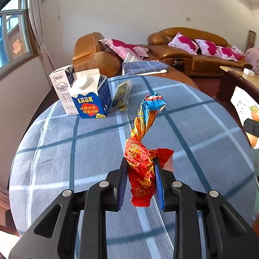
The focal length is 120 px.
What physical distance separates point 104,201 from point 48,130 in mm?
298

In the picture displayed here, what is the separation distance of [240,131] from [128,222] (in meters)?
0.28

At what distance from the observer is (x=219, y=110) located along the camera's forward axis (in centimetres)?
24.0

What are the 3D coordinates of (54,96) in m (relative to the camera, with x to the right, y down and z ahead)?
(-1.268, -0.545, 1.735)

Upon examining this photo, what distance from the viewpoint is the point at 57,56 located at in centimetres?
177.0

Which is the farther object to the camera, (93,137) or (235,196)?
(93,137)

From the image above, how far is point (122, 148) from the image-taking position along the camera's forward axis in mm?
219

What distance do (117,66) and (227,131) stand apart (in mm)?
1069

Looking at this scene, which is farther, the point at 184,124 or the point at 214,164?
the point at 184,124

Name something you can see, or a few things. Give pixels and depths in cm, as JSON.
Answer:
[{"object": "worktop", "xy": [59, 151], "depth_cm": 23.2}, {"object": "twisted wrapper", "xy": [141, 147], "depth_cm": 11.7}]

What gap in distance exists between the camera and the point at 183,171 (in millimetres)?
170

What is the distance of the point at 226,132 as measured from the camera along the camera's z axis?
0.634 feet

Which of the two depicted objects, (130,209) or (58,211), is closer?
(58,211)

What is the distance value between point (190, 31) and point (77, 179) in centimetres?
275.6

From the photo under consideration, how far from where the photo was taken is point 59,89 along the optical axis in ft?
0.84

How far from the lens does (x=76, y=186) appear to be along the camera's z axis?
0.18 meters

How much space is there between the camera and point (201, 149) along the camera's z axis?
187 millimetres

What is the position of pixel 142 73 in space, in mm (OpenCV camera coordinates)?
(99, -451, 922)
